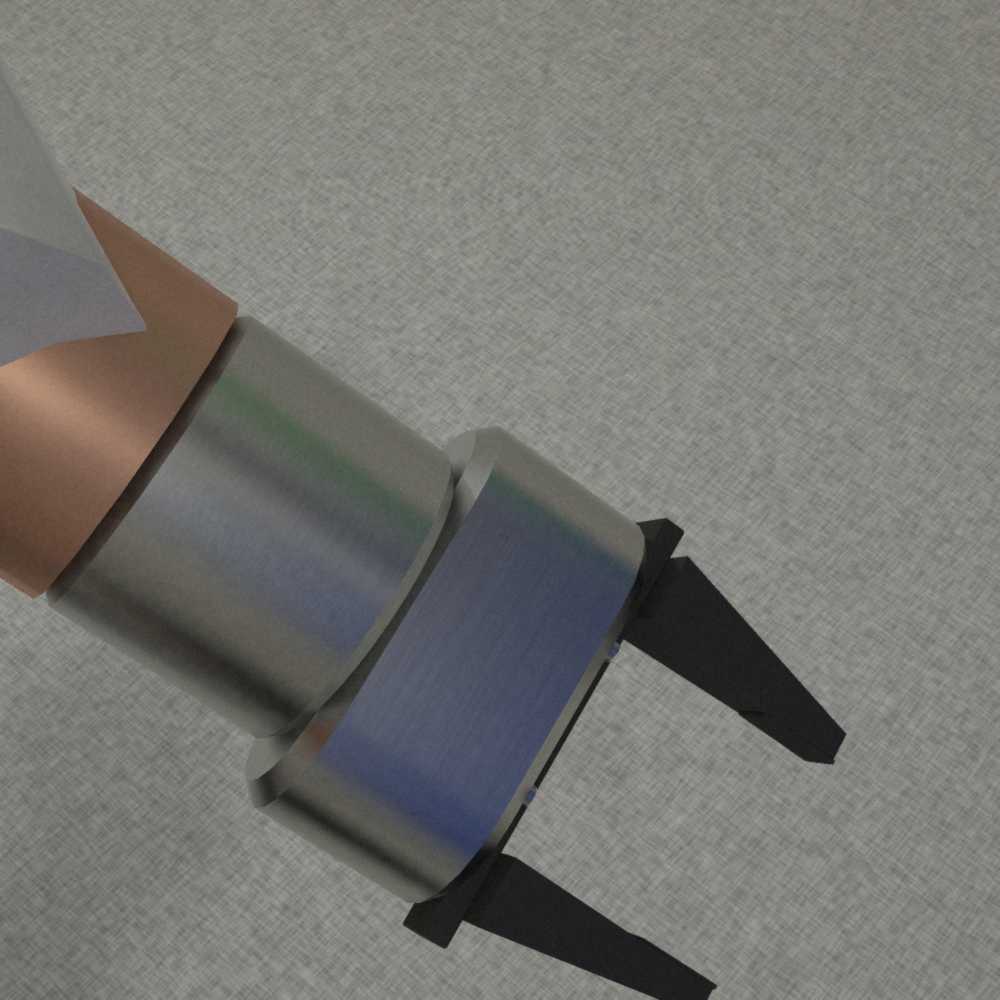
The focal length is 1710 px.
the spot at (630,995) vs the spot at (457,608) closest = The spot at (457,608).
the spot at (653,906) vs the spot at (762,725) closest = The spot at (762,725).
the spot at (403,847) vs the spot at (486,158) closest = The spot at (403,847).
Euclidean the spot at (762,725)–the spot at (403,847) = 9cm.
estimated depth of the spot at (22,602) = 127cm.
